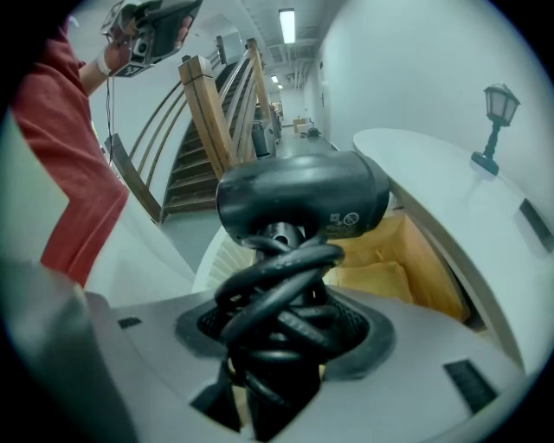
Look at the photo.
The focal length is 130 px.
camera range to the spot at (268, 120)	1.81 m.
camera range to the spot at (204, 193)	1.40 m.
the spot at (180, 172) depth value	1.48 m.
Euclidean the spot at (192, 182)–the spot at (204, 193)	0.24 m.
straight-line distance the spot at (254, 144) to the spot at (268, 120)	0.52 m.
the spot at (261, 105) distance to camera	1.84 m.
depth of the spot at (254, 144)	1.76 m.
